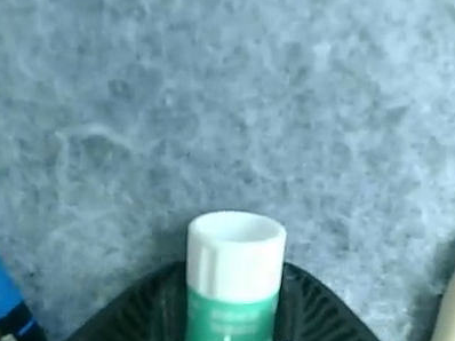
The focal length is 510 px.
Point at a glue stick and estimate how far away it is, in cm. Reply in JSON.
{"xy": [236, 248], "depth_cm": 9.8}
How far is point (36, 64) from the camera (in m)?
0.104
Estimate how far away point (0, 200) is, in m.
0.110
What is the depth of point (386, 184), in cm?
11.7
